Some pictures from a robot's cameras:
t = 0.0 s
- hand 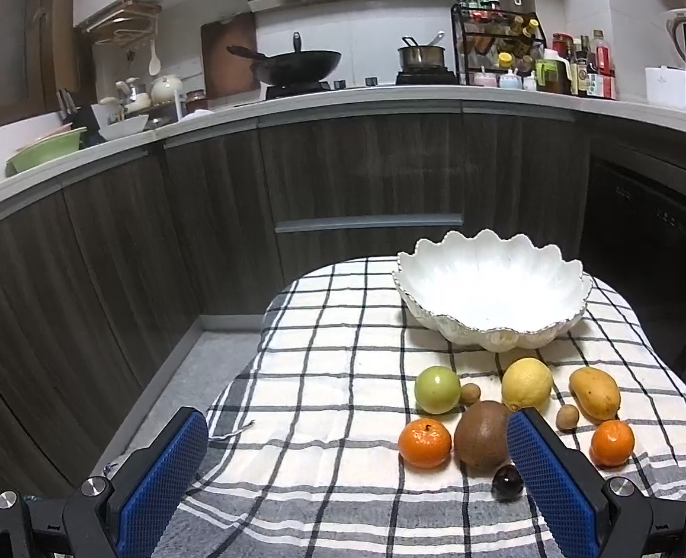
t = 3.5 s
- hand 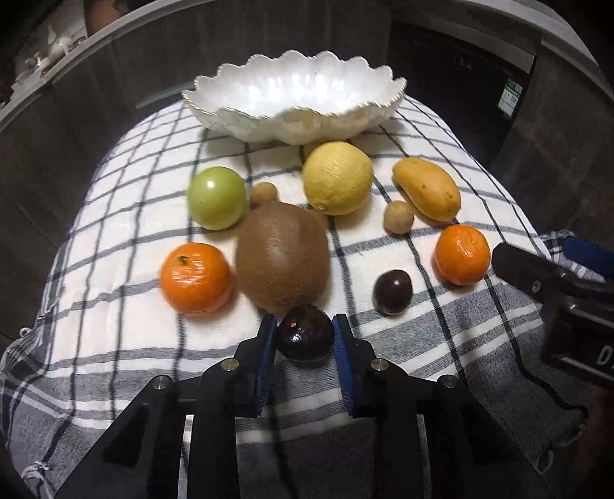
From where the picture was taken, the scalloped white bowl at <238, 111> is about 167 mm away.
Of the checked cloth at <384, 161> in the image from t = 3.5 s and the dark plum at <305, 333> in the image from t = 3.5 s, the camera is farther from the checked cloth.
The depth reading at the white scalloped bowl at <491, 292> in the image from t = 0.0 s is 547 mm.
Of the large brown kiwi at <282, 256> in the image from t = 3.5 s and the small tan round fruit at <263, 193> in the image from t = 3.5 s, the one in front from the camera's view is the large brown kiwi.
